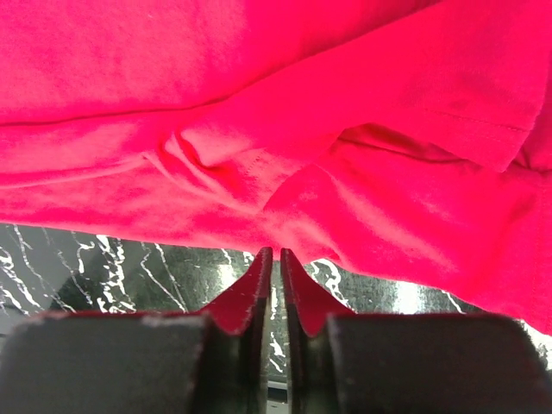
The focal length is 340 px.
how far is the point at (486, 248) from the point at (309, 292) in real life 125 mm
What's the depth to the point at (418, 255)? 194 mm
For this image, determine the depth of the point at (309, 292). 97 mm
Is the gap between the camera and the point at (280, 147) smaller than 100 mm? No
